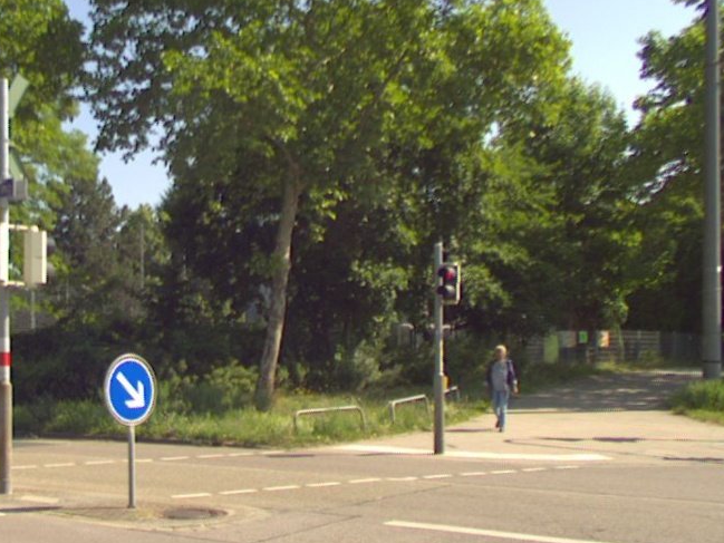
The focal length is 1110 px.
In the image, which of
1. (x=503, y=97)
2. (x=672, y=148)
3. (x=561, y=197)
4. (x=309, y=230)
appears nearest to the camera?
(x=503, y=97)

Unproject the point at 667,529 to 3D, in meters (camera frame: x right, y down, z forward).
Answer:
(2.39, 2.06, 9.89)

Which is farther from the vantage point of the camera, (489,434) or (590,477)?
(489,434)

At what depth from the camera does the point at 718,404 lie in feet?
87.7

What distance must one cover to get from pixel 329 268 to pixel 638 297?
2570cm

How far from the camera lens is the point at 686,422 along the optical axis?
81.3 ft

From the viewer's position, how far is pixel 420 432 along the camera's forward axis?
21.3 meters

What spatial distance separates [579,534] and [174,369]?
69.0ft

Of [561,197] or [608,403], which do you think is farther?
[561,197]

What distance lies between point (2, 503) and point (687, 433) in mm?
15371

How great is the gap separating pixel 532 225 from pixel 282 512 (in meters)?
29.8

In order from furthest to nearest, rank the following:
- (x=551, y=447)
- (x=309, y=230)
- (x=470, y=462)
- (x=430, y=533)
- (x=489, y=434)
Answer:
(x=309, y=230)
(x=489, y=434)
(x=551, y=447)
(x=470, y=462)
(x=430, y=533)

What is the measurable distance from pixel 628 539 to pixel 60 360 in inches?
882

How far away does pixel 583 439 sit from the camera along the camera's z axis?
20739mm

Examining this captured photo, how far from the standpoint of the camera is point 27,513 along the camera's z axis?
392 inches

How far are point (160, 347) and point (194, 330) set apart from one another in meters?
1.41

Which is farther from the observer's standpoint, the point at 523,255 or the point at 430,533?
the point at 523,255

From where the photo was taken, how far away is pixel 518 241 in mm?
39883

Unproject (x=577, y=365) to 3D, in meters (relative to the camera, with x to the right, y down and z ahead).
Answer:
(6.99, 3.14, 40.76)

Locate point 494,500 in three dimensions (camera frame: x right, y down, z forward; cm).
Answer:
(126, 224, 1175)

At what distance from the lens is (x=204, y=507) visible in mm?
10418

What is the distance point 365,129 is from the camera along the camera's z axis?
1036 inches

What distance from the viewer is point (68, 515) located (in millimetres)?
9729
